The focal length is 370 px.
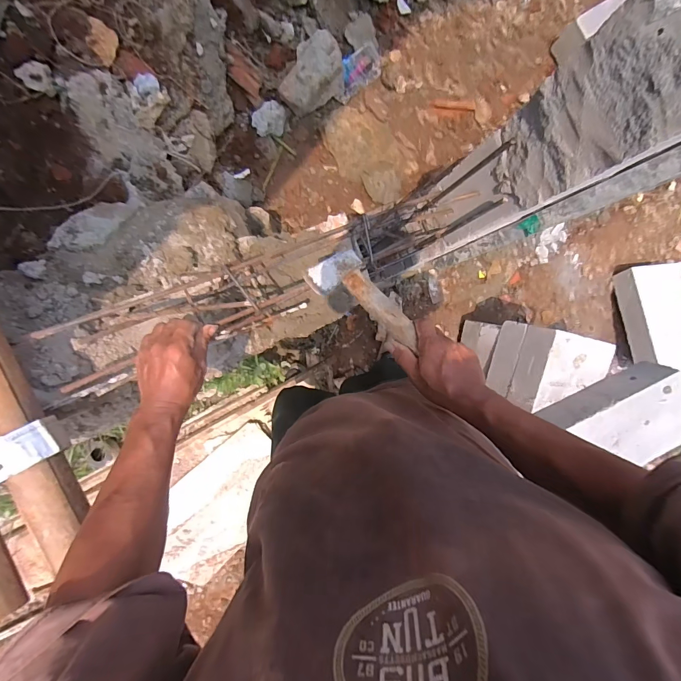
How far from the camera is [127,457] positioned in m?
0.365

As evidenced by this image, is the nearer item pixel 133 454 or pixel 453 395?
pixel 133 454

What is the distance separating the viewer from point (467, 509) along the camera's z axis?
23.0 centimetres

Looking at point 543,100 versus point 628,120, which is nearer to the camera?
point 628,120

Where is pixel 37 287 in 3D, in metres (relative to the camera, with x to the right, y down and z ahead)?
(-0.458, -0.080, 0.555)

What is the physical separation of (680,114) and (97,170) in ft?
2.885

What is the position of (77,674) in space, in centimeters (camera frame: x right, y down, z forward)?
(-16.2, 20.5, 22.5)

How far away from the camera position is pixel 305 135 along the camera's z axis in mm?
1006

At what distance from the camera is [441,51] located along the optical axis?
3.382ft

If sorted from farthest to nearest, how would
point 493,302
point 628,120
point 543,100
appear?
point 493,302, point 543,100, point 628,120

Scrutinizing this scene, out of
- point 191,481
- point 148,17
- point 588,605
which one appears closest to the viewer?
point 588,605

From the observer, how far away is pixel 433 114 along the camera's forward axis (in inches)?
42.14

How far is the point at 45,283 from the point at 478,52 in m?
1.208

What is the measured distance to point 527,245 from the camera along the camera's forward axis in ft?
4.305

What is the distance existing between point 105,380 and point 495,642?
479mm

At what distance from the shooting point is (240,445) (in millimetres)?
1146

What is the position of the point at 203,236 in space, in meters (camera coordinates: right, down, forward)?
(-0.229, -0.174, 0.611)

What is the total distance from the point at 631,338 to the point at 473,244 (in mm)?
947

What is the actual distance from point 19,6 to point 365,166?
72.3 cm

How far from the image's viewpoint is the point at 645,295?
126.8cm

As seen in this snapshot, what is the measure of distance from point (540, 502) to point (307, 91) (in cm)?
100.4

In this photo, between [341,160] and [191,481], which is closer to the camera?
[341,160]

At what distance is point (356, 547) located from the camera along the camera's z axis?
0.246m
